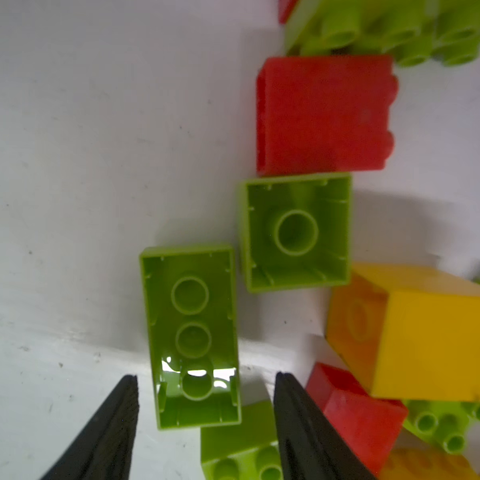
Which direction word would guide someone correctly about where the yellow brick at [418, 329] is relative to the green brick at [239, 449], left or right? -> right
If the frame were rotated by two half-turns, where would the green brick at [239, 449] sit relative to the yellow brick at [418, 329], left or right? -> left
